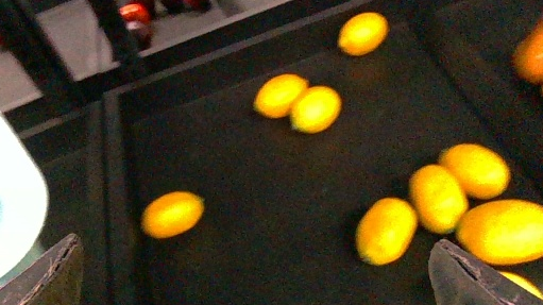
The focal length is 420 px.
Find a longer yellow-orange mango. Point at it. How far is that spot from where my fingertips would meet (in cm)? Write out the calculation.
Where the fingertips would meet: pixel (254, 253), depth ≈ 10.0 cm
Longer yellow-orange mango: pixel (508, 231), depth ≈ 43.0 cm
Ahead = object depth - fingertip depth = 43.0 - 10.0 = 33.0 cm
Right of the fingertips ≈ 28.7 cm
Down from the fingertips ≈ 5.2 cm
Straight-line distance = √(ahead² + right² + down²) = √(33.0² + 28.7² + 5.2²) = 44.0 cm
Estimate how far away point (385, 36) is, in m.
0.78
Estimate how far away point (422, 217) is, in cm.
49.7
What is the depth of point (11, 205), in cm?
18.2
